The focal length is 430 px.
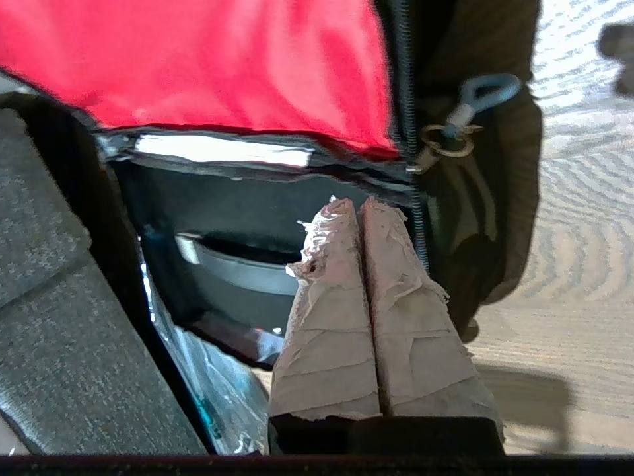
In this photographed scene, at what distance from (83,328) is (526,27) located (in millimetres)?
721

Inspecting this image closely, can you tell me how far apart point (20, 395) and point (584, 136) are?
2.520 feet

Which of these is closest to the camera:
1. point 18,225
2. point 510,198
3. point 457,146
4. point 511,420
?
point 457,146

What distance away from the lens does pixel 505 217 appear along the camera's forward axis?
361mm

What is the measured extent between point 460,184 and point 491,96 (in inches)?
3.52

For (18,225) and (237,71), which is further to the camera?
(18,225)

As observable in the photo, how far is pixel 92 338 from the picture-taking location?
699 millimetres

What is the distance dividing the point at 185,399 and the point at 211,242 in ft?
1.868

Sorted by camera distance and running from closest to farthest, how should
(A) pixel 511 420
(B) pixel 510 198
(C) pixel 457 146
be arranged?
(C) pixel 457 146 < (B) pixel 510 198 < (A) pixel 511 420

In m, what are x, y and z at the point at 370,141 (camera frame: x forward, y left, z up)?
(0.237, -0.029, 0.053)

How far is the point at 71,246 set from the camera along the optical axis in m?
0.656

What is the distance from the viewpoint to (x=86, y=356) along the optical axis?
27.19 inches

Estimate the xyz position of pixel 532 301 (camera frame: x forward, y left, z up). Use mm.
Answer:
(393, -201, -60)

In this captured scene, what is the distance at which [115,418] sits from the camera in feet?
2.356

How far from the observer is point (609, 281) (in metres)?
0.344

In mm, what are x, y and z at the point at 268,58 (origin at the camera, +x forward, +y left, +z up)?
(229, 26, 96)

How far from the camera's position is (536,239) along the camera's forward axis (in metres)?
0.365

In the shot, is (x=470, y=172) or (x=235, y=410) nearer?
(x=470, y=172)

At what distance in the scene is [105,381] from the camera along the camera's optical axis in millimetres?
709

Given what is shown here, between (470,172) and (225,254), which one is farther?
(225,254)

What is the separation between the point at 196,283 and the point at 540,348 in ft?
1.137

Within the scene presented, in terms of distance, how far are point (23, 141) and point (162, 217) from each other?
36.2 centimetres

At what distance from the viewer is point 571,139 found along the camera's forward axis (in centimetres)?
31.7
